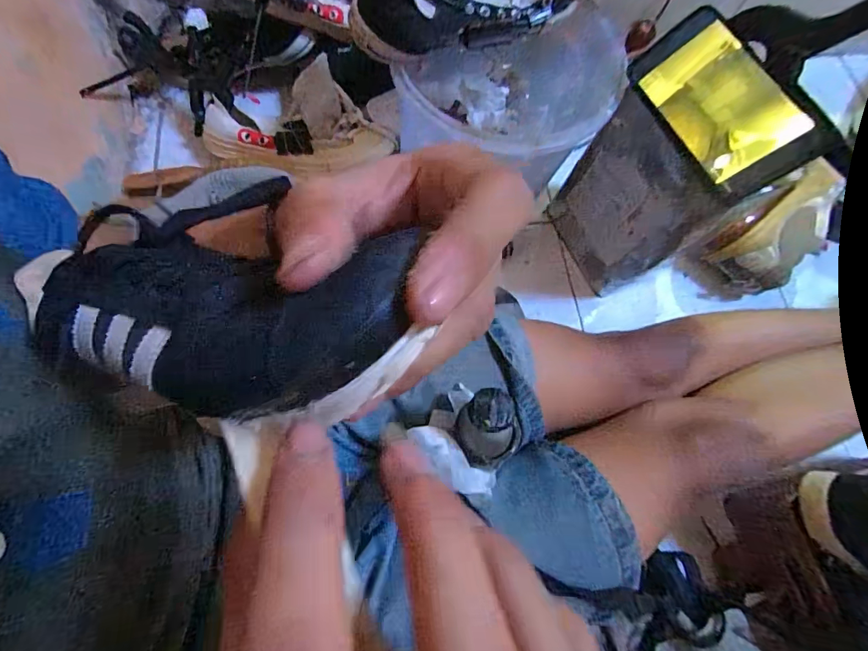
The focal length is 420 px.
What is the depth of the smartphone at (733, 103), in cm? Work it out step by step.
Opposite edges: (671, 29), (796, 168)
Physical size parallel to the image plane ≈ 16.8 cm
Apparent size = √((796 − 671)² + (168 − 29)²) = 187 px
Distance from the camera = focal length × physical size / apparent size = 420 × 16.8 / 187 = 37.7 cm
